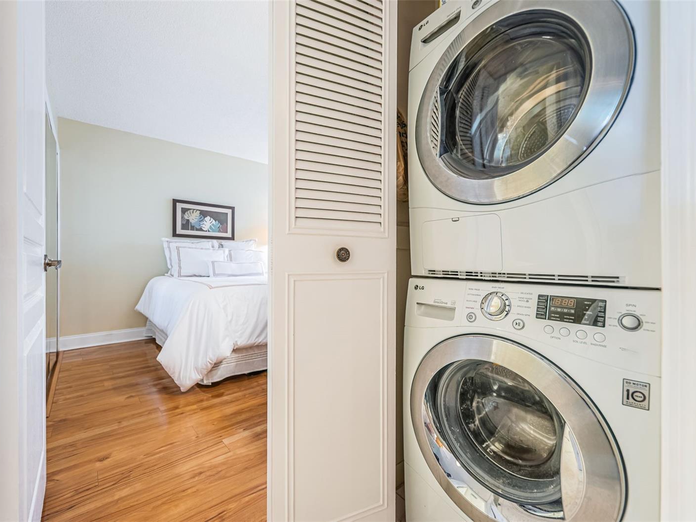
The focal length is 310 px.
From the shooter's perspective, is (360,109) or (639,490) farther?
(360,109)

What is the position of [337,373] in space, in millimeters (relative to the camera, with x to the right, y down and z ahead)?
(-33, 364, 1009)

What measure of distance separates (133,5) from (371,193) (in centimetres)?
199

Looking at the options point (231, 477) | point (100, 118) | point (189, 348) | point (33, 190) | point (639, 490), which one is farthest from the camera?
point (100, 118)

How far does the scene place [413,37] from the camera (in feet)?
3.57

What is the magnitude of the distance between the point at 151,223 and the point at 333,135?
141 inches

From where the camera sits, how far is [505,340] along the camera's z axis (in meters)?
0.78

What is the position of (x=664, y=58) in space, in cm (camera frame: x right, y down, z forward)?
(57, -37, 56)

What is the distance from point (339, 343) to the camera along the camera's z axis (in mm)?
1011

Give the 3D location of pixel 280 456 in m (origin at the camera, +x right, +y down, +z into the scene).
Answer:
(-0.20, 0.58, 0.92)

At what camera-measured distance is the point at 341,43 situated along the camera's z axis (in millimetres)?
996

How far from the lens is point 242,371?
2.43m

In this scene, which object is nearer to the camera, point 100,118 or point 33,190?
point 33,190

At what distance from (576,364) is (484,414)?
336mm

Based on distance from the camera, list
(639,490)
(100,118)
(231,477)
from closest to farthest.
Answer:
1. (639,490)
2. (231,477)
3. (100,118)

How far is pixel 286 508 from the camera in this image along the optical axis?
928 mm

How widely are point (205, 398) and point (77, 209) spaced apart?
103 inches

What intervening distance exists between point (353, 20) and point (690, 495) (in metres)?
1.41

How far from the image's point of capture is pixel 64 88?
2641mm

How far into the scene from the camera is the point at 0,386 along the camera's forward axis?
2.09 feet

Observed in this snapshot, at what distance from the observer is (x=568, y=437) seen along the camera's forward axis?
2.23 feet

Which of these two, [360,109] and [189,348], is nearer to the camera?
[360,109]

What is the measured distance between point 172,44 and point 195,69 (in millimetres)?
289
